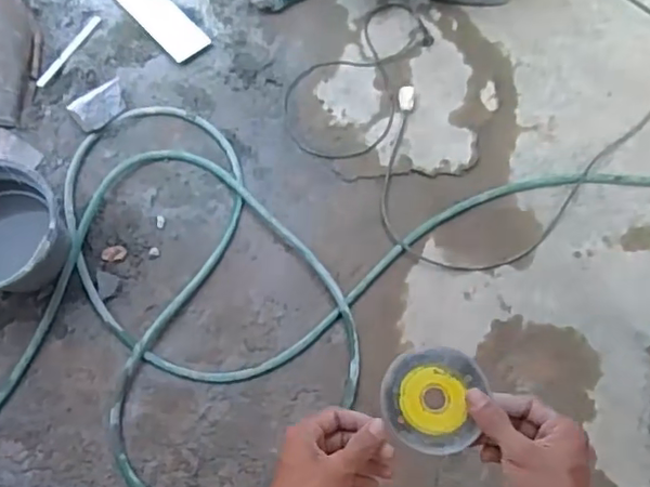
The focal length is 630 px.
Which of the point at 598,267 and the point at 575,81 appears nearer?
the point at 598,267

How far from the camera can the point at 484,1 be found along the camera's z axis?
6.048 ft

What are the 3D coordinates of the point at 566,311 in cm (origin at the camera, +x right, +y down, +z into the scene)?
(58.1, 16.6, 155.2)

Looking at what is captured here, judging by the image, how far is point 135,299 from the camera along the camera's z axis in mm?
1513

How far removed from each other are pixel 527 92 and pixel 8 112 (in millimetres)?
1368

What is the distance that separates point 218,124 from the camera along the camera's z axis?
1.689 m

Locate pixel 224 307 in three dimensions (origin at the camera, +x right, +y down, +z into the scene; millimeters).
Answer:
(-246, 158, 1524)

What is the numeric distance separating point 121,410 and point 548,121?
1311 mm

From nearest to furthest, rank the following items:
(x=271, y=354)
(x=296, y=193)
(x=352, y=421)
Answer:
1. (x=352, y=421)
2. (x=271, y=354)
3. (x=296, y=193)

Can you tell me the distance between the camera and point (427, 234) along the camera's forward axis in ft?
5.292

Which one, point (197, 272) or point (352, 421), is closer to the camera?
point (352, 421)

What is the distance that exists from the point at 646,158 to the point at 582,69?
0.301m

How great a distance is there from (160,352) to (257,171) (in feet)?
1.734

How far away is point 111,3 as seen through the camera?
1793 millimetres

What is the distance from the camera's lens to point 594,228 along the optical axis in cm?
162.1

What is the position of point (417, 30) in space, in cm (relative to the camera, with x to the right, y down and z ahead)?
(25.6, -59.6, 181.3)

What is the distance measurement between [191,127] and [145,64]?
0.243m

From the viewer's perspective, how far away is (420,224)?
161.9cm

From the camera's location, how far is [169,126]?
1.672 metres

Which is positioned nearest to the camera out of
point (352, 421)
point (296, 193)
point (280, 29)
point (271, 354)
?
point (352, 421)

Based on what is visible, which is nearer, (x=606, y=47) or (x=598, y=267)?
(x=598, y=267)

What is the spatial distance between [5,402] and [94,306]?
288 millimetres

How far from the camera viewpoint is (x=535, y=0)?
1.858 m
